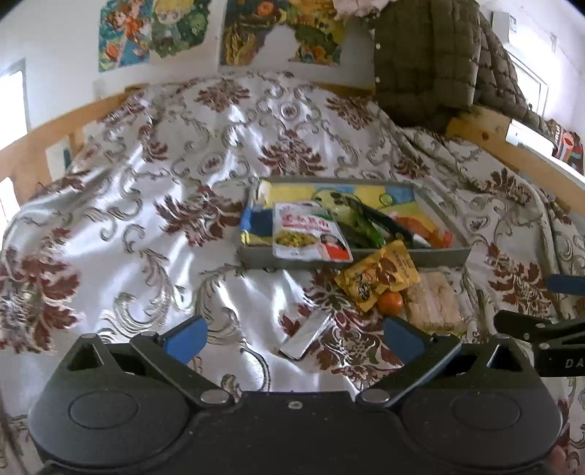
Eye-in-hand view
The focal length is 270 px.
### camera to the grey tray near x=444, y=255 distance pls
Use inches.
14.3

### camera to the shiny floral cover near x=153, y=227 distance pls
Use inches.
13.7

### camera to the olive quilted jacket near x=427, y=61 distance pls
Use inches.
25.6

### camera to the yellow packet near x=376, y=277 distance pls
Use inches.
13.0

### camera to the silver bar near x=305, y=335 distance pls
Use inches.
10.9

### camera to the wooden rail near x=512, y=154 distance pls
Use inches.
20.2

